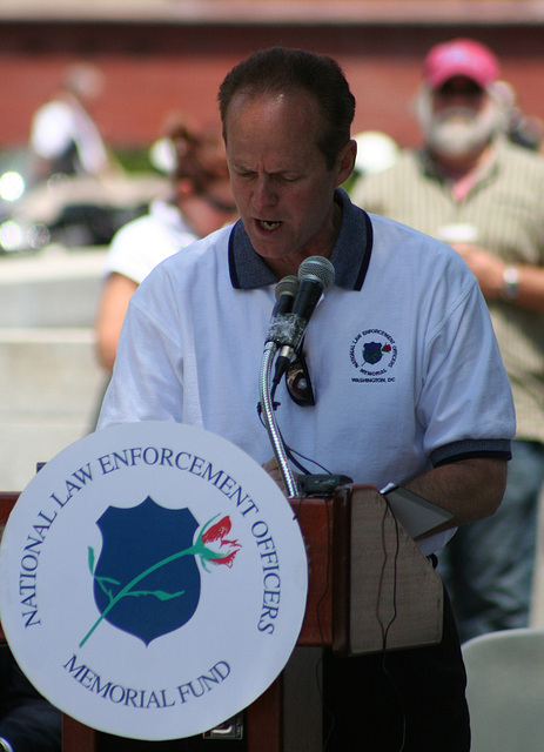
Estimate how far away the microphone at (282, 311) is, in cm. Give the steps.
Edge pixels: (293, 276), (277, 347)
True size parallel to the image plane: about 10.7 cm
Size in the image = sqrt((293 - 277)^2 + (347 - 276)^2) = 73 px
Focal length: about 8060 px
Depth = focal length * true size / size in the image = 8060 * 10.7 / 73 = 1181.4 cm
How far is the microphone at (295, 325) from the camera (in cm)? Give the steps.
Edge pixels: (332, 264), (274, 380)
True size parallel to the image plane: about 18.9 cm
Size in the image = sqrt((332 - 274)^2 + (380 - 264)^2) = 130 px
Depth = focal length * true size / size in the image = 8060 * 18.9 / 130 = 1171.8 cm
